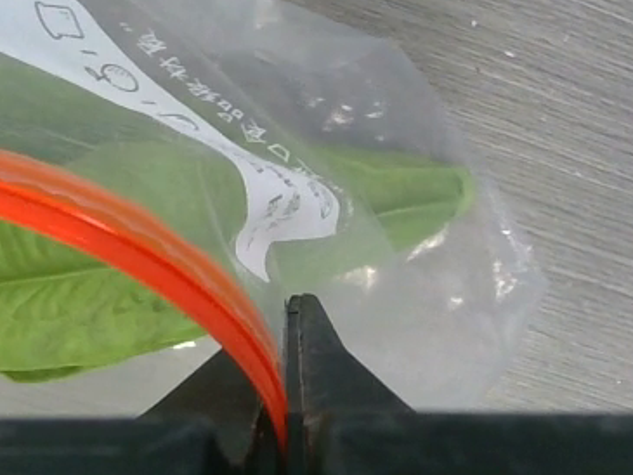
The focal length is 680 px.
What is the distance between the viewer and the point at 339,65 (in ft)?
1.018

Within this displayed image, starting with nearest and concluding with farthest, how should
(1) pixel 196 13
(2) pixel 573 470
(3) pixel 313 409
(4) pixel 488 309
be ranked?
(2) pixel 573 470
(3) pixel 313 409
(1) pixel 196 13
(4) pixel 488 309

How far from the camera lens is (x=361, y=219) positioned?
0.865 feet

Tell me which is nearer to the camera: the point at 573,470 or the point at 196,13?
the point at 573,470

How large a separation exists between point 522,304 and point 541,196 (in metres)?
0.052

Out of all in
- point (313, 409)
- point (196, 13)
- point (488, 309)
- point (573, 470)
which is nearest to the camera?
point (573, 470)

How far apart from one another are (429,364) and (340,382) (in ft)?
0.788

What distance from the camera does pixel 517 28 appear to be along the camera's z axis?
12.20 inches

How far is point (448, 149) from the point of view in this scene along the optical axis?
31.7cm

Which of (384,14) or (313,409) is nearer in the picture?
(313,409)

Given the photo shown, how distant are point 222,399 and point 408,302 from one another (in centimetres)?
23.3

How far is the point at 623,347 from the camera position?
13.18 inches

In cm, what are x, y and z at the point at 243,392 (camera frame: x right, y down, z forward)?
(-1.0, 2.1, 9.0)

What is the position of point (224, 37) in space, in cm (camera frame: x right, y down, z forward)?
(-4.2, -9.0, 30.4)

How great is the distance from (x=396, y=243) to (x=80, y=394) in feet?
0.586

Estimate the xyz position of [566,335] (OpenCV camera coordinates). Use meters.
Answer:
(0.121, 0.047, 0.333)

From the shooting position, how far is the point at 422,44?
0.310 metres

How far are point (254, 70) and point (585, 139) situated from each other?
0.514 feet

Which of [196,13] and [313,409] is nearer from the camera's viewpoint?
[313,409]

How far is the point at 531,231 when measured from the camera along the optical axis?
1.066 ft

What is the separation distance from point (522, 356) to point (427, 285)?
0.064 meters

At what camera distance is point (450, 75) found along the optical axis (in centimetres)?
31.2

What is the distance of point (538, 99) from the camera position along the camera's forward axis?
0.315 meters
